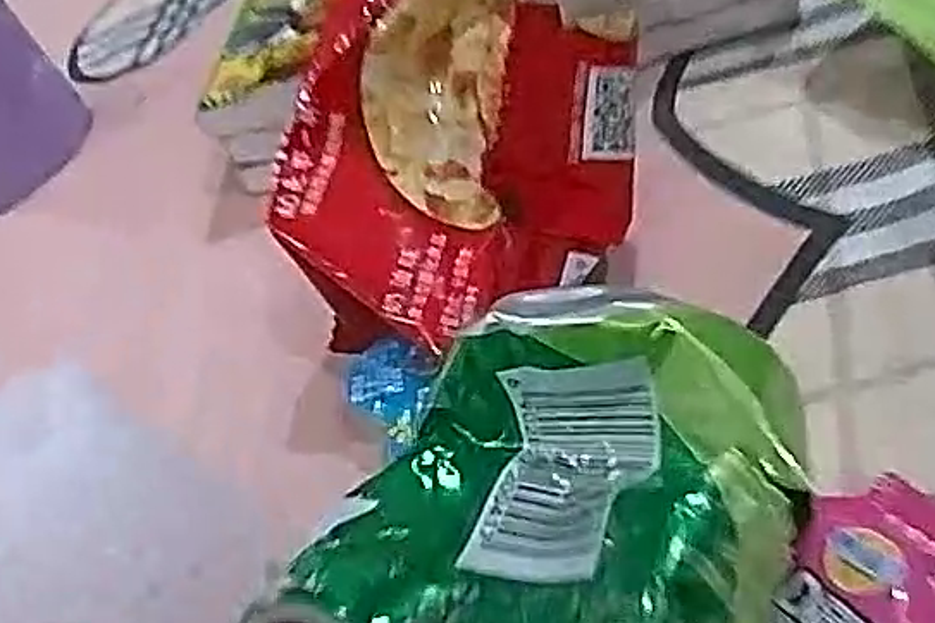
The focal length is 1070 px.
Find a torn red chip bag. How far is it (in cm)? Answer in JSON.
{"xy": [455, 162], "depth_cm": 18.5}
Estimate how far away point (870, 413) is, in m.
0.16
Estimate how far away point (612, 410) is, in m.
0.13
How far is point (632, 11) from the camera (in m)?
0.24
